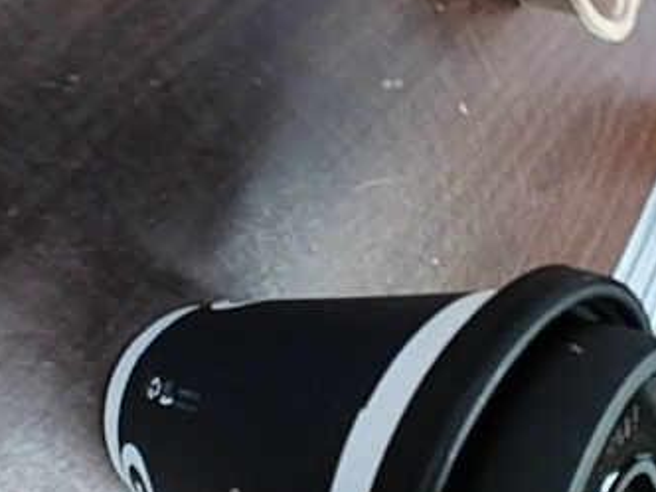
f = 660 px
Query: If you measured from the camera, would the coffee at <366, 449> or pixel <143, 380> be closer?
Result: coffee at <366, 449>
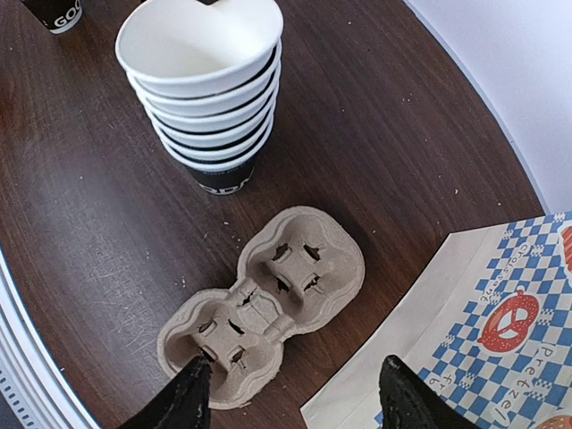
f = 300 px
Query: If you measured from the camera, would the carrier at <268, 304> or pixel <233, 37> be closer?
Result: pixel <233, 37>
